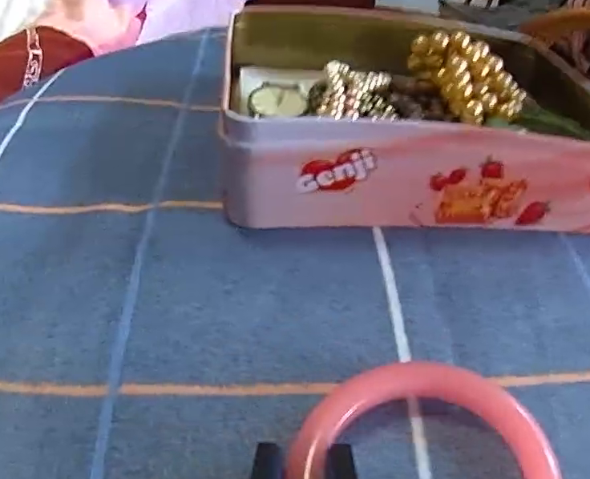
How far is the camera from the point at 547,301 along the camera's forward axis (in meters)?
0.173

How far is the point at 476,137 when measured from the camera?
0.568 ft

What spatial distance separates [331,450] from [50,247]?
135 mm

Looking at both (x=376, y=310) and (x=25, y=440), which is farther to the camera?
(x=376, y=310)

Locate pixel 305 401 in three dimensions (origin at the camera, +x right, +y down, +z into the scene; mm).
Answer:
(3, 47, 137)

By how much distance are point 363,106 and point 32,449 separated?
0.207 metres

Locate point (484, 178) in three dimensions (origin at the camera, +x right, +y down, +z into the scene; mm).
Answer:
(74, -26, 184)

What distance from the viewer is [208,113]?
0.258 metres

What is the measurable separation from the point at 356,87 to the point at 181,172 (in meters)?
0.094

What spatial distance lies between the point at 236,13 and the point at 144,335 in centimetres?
19.7

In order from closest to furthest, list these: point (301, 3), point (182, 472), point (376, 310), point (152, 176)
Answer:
point (182, 472), point (376, 310), point (152, 176), point (301, 3)

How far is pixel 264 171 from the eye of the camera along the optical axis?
0.573 feet

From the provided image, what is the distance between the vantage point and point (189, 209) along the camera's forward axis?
7.86 inches

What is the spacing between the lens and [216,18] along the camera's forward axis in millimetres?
1398

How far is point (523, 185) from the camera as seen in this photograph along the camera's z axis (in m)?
0.188

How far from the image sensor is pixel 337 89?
0.234 m

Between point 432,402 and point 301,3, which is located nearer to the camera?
point 432,402

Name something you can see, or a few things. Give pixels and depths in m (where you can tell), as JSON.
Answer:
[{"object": "pink bangle", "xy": [525, 431]}, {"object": "blue checked tablecloth", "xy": [76, 303], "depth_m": 0.159}, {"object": "pink tin", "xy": [429, 183], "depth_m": 0.185}]
